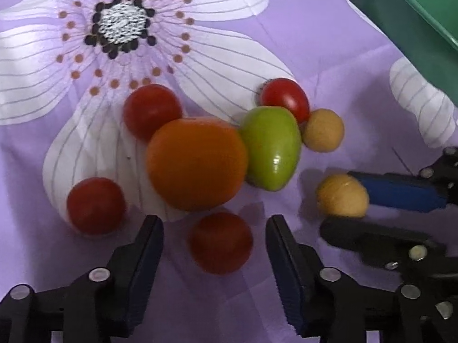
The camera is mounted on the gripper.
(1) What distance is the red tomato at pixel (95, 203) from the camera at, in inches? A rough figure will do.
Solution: 4 in
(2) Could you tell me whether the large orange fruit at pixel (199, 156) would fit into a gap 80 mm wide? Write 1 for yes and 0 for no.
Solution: 1
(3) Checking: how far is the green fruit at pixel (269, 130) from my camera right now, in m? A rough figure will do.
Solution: 0.13 m
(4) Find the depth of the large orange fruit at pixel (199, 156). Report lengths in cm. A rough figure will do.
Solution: 11 cm
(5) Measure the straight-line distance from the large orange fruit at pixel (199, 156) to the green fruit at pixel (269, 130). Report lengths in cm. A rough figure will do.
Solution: 4 cm
